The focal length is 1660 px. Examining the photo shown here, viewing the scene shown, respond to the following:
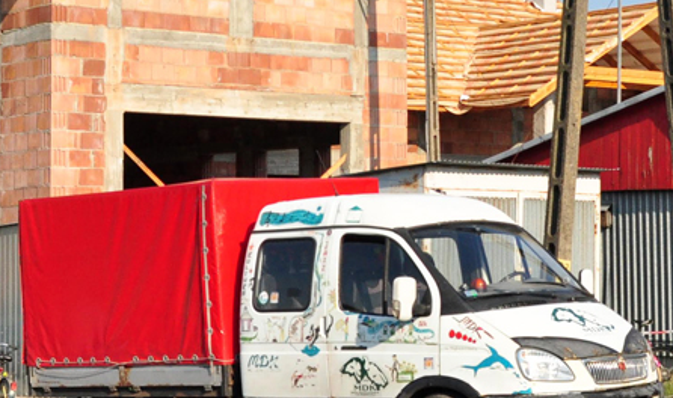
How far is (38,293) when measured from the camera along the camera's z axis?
15.2m

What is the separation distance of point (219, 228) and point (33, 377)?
2819 mm

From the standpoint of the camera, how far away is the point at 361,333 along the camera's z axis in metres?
13.1

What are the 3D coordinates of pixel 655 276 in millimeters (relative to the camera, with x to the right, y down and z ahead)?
(4745, 1155, 25036)

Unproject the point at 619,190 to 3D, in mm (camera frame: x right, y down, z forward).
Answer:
(4332, -130, 25725)

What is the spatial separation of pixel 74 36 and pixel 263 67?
3035 mm

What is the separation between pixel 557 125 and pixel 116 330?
16.6 feet

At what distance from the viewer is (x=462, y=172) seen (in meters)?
19.7

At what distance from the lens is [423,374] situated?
12.8 meters

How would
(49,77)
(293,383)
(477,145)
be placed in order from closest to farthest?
(293,383), (49,77), (477,145)

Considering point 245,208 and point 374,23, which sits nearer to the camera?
point 245,208

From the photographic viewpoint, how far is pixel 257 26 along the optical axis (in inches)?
885

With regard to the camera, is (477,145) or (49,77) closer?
(49,77)

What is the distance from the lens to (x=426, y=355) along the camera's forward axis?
12.8 metres

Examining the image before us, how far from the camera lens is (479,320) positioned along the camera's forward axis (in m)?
12.7

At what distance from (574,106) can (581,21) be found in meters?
0.85

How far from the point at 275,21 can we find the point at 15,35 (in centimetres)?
371

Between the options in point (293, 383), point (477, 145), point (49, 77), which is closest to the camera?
point (293, 383)

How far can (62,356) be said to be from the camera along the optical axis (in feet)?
49.0

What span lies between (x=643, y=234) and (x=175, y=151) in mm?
7775

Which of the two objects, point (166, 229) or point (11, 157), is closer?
point (166, 229)

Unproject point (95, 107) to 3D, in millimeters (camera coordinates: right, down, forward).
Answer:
(-3035, -1152, 20762)

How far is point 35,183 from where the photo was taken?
20439 mm
